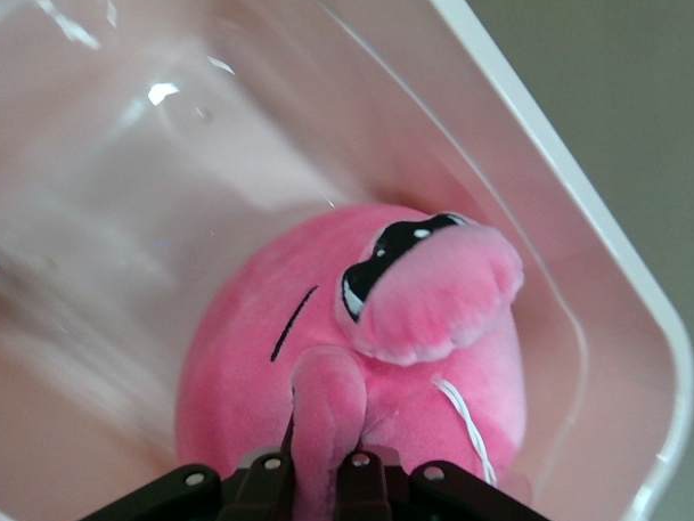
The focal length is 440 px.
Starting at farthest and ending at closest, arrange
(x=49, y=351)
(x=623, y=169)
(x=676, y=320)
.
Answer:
1. (x=623, y=169)
2. (x=49, y=351)
3. (x=676, y=320)

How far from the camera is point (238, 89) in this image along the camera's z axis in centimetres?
26.1

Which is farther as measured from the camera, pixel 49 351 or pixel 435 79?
pixel 49 351

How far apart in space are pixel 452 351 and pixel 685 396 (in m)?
0.137

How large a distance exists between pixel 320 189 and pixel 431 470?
20.4 cm

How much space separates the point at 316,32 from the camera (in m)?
0.213

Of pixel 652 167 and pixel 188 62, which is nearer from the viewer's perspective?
pixel 188 62

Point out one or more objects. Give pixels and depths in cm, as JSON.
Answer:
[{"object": "tub wall", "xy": [581, 266], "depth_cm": 20.6}, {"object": "toy", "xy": [365, 368], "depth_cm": 15.1}]

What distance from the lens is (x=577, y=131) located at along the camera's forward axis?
1.181 ft

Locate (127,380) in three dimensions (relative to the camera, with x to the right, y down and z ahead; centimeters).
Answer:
(-12.5, 6.8, 25.0)

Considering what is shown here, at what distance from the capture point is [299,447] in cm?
12.2

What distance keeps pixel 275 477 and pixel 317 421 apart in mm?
18

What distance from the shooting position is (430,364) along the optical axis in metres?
0.152

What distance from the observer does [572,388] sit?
25.1 cm

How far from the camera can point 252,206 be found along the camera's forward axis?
0.270 metres

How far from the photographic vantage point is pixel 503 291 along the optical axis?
0.158 metres

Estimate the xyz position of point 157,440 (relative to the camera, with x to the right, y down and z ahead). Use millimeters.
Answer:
(-110, 105, 256)

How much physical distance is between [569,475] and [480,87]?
0.202 metres
